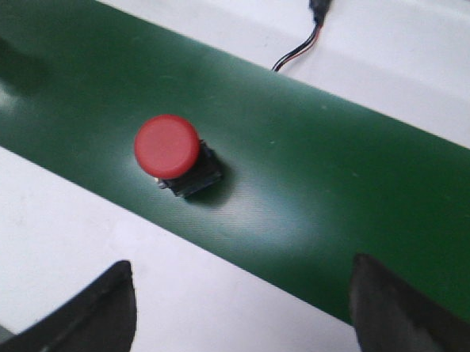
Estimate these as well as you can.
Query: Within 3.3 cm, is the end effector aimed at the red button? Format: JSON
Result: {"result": false}
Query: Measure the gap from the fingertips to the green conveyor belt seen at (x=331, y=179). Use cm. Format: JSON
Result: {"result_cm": 17.9}
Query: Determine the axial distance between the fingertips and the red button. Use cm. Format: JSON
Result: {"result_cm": 10.8}
